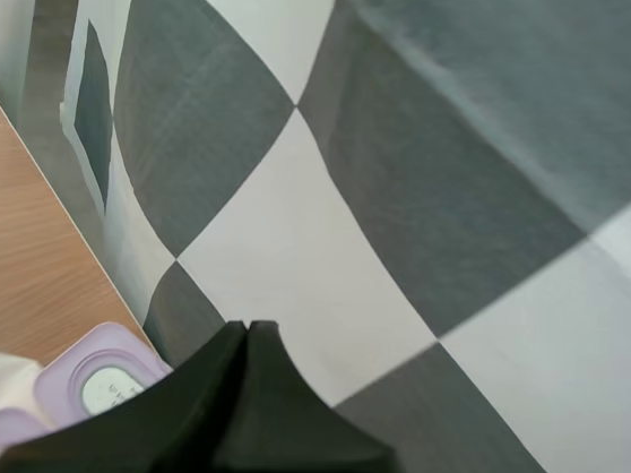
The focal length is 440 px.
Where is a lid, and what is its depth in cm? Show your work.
Position in the image: (106, 380)
Edge pixels: (46, 413), (142, 342)
Apparent size = √((142 − 46)² + (413 − 342)²) = 119 px
True size ≈ 7.0 cm
Distance = focal length × true size / apparent size = 440 × 7.0 / 119 = 25.9 cm
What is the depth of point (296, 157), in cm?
25.9
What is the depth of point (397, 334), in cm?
22.4
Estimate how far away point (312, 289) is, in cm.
26.7
